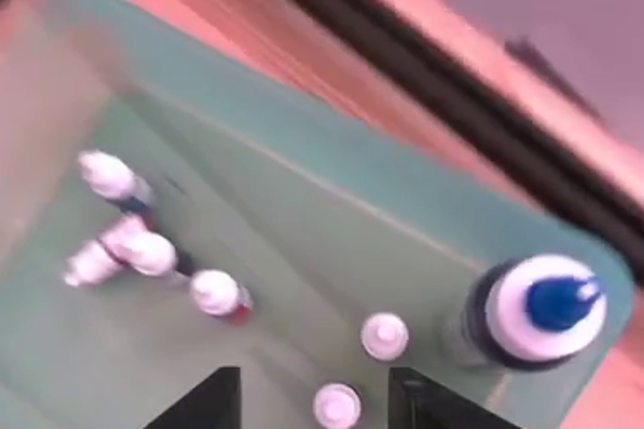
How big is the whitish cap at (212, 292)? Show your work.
True size ≈ 1.9 cm
Edge pixels: (191, 292), (239, 292)
Apparent size = 239 - 191 = 48 px
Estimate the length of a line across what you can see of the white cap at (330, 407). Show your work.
True size ≈ 1.8 cm
Edge pixels: (313, 407), (359, 407)
Apparent size = 359 - 313 = 46 px
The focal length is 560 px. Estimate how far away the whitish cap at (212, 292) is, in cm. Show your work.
Distance = focal length * true size / apparent size = 560 * 1.9 / 48 = 22.2 cm
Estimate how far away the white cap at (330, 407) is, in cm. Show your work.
Distance = focal length * true size / apparent size = 560 * 1.8 / 46 = 21.9 cm
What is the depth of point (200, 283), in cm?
22.5
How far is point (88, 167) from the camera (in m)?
0.234
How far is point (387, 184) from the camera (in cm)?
25.7
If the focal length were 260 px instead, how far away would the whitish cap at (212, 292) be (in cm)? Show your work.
Distance = focal length * true size / apparent size = 260 * 1.9 / 48 = 10.3 cm
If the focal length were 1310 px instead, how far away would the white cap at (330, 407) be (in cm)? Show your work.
Distance = focal length * true size / apparent size = 1310 * 1.8 / 46 = 51.3 cm
